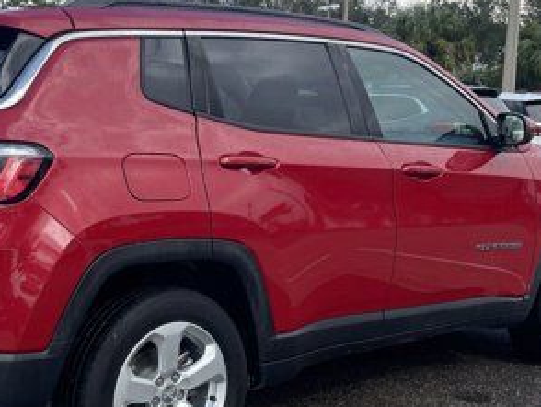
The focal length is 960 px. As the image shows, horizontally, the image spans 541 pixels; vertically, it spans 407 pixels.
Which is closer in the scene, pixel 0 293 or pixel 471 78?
pixel 0 293

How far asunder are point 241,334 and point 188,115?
92cm

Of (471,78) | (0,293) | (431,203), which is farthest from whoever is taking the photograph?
(471,78)

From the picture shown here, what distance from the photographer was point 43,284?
3141 millimetres

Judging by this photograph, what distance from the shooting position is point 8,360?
10.2 feet

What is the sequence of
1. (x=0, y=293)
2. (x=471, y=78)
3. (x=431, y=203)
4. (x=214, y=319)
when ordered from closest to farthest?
(x=0, y=293)
(x=214, y=319)
(x=431, y=203)
(x=471, y=78)

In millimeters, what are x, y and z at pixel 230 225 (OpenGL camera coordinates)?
(-151, -84, -3634)

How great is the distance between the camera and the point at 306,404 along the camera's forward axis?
4.78 meters

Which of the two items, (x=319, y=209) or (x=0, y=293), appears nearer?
(x=0, y=293)

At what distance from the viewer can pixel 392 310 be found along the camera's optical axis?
4448 mm

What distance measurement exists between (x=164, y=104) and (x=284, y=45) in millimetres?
807

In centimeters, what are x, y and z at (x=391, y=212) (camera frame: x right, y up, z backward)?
(54, -4, -435)

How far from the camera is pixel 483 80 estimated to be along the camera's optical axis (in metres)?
35.6

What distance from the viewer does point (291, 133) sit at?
13.1 feet

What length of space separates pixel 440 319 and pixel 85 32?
228 cm

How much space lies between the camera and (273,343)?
3879 millimetres

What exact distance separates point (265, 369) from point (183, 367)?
0.42m

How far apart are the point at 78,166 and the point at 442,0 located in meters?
43.2

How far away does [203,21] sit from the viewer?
3.91 metres

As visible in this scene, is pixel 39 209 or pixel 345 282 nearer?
pixel 39 209

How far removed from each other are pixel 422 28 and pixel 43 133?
126 feet

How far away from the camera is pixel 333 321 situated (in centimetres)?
415

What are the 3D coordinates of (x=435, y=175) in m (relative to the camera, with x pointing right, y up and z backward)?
(0.77, 0.13, -4.60)
